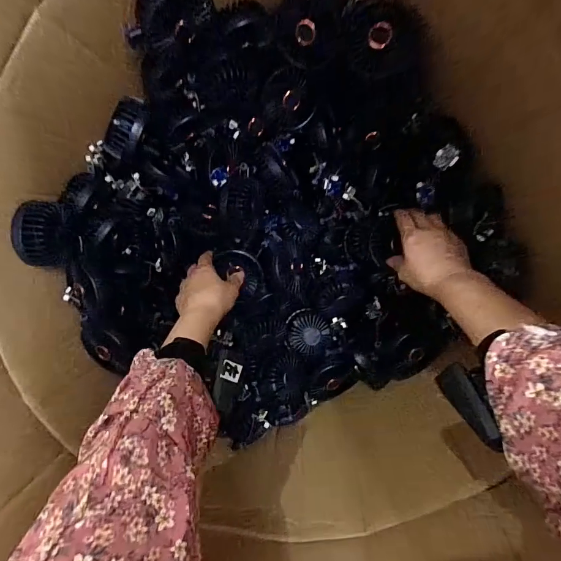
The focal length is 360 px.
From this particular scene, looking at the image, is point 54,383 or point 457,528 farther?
point 54,383

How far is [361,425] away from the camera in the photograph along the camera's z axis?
21.44 inches

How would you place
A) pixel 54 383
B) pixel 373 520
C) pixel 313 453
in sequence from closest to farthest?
pixel 373 520 → pixel 54 383 → pixel 313 453

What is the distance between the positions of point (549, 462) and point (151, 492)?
259mm

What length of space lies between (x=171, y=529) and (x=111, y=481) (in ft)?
0.176

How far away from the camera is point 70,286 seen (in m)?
0.516

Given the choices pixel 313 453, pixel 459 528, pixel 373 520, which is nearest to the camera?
pixel 459 528

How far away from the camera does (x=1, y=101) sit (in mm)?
388

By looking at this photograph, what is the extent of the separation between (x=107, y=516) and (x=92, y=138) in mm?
491

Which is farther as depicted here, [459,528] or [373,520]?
[373,520]

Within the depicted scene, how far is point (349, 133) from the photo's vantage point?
56.4cm

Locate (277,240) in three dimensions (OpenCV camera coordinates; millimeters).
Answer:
(-5, -65, 582)

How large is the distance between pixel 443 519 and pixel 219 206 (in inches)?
20.34

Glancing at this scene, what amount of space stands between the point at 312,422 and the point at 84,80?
1.939 feet

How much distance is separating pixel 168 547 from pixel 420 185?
494mm

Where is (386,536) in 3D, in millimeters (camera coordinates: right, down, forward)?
(108, 262, 366)

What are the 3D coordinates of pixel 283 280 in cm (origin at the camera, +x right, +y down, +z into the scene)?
(0.6, -0.1, 59.4)

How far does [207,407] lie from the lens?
32.6cm

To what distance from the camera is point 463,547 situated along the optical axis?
32.8cm

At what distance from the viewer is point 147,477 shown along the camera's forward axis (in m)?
0.247

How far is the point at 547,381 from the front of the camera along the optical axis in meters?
0.236

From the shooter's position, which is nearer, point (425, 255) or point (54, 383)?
point (425, 255)

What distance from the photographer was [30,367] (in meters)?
0.445
